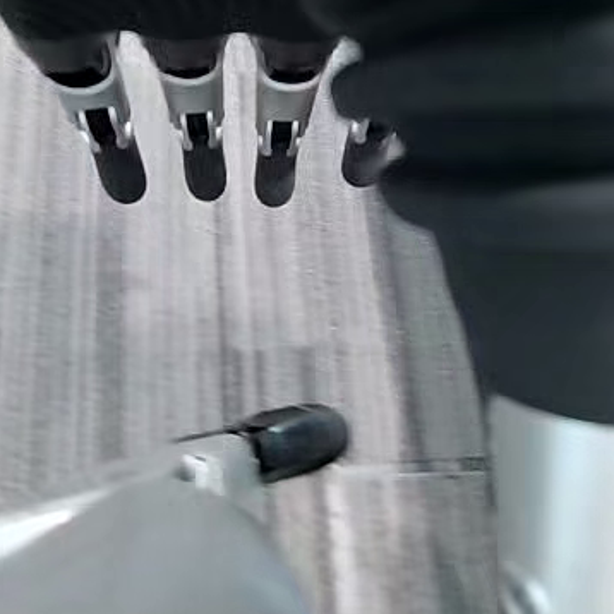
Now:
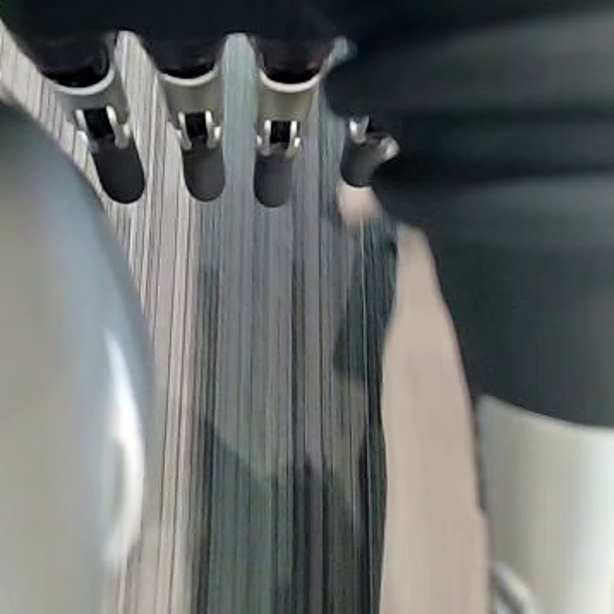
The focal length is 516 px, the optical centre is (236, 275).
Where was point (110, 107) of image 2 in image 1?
on the gripper
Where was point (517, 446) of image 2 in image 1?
on the gripper
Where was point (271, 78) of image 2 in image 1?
on the gripper
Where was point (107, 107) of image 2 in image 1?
on the gripper
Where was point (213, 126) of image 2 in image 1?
on the gripper
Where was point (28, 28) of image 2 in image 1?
on the gripper
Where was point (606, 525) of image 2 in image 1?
on the gripper
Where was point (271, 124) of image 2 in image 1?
on the gripper
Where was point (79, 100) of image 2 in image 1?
on the gripper
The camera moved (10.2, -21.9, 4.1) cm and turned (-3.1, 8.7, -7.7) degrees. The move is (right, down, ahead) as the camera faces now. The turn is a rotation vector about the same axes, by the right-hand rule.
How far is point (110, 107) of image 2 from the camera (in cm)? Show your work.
In image 1: it moves with the camera, so can't triangulate
Estimated depth ≈ 13.2 cm
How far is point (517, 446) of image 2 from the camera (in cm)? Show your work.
In image 1: it moves with the camera, so can't triangulate
Estimated depth ≈ 6.9 cm
